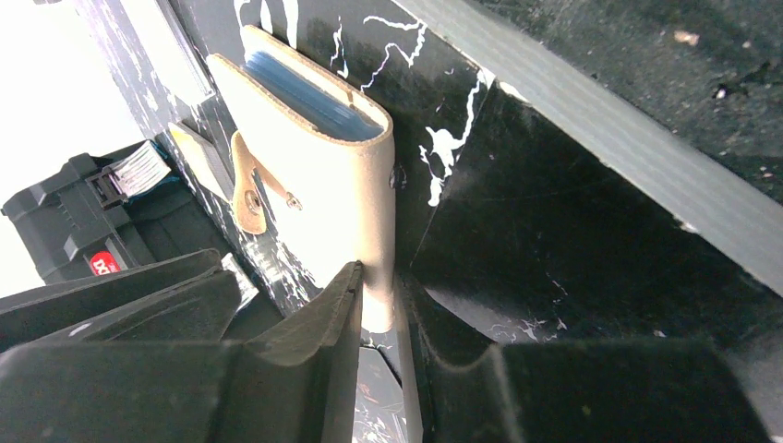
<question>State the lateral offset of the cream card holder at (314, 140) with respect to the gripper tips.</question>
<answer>0.016 m to the left</answer>
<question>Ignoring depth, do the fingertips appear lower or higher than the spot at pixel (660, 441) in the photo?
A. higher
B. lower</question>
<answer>A</answer>
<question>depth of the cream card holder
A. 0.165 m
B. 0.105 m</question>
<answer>B</answer>
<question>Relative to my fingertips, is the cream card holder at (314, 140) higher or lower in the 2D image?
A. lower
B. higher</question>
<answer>B</answer>
